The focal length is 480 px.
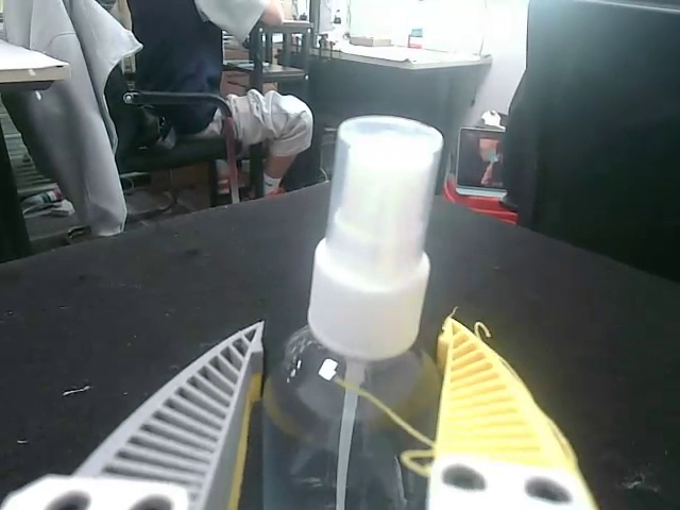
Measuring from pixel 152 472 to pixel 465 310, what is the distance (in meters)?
0.251

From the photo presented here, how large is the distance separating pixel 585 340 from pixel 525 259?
9.7 centimetres

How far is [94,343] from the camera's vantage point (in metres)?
0.249

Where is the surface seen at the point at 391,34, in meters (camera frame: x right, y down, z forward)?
(0.301, -1.015, 2.306)

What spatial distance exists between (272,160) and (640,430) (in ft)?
6.373

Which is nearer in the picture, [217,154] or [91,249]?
[91,249]

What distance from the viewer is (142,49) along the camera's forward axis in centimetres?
167.2

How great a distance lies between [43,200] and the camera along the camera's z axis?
6.763 feet

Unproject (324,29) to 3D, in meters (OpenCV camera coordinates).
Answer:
(-0.017, -1.069, 2.370)

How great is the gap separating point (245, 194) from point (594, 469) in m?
2.045

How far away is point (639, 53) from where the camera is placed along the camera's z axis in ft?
1.471

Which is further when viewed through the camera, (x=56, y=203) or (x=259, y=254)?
(x=56, y=203)

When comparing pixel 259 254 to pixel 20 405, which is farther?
pixel 259 254

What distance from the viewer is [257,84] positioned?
6.752 ft

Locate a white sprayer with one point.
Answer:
(377, 235)

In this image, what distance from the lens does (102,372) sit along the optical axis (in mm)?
232

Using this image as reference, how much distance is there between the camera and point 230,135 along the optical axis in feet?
6.227

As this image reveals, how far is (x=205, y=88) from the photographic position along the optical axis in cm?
178.1
